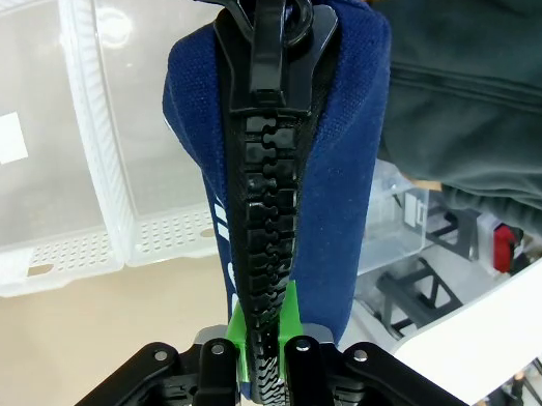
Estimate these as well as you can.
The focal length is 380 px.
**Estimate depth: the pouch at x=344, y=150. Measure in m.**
0.105 m

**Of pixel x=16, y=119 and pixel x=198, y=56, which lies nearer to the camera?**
pixel x=198, y=56

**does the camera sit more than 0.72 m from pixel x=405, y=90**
no

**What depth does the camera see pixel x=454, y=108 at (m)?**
0.351 m

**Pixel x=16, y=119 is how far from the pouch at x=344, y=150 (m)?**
0.363 m

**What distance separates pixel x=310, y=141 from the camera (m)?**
0.091 m

